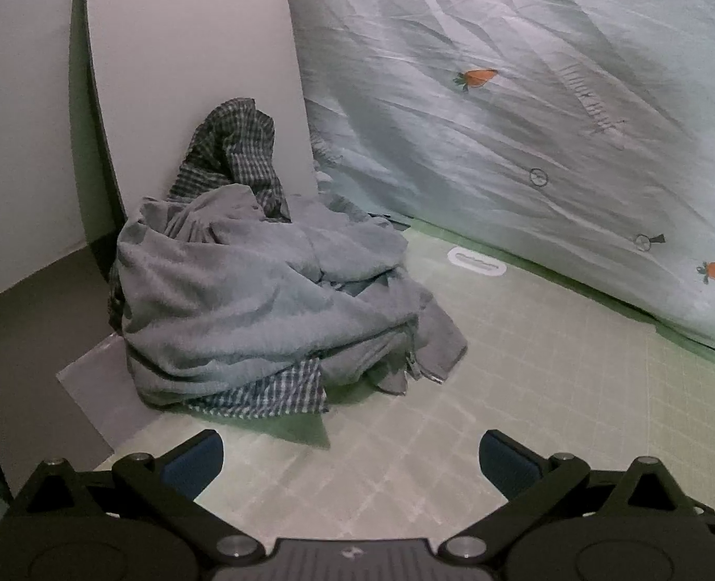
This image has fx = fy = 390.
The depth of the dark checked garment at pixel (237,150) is 0.537 m.
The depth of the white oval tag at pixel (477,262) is 0.606 m.
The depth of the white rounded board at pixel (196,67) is 0.479 m.
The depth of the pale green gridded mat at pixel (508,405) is 0.373 m.
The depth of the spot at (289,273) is 0.404 m.
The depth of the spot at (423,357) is 0.421 m.
